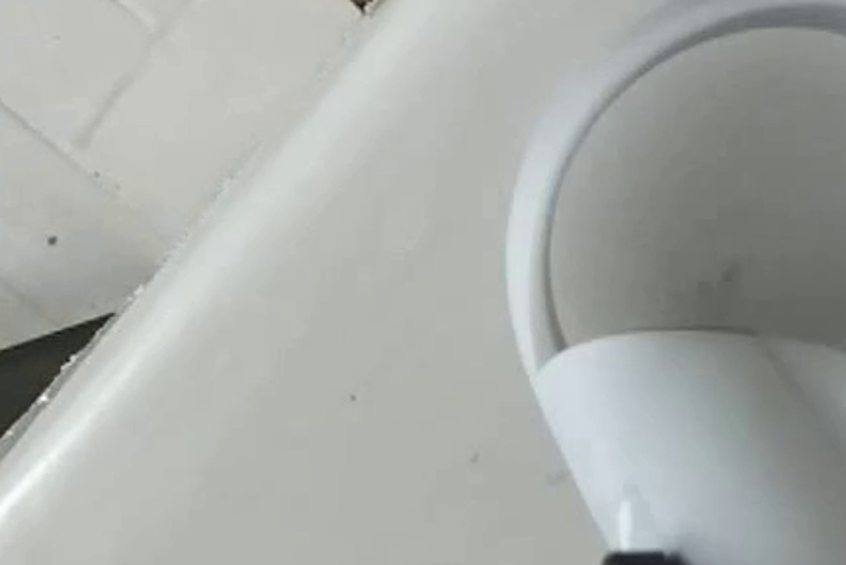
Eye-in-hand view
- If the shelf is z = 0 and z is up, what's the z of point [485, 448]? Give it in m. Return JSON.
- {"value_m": 0.000}
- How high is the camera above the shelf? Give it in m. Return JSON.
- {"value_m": 0.256}
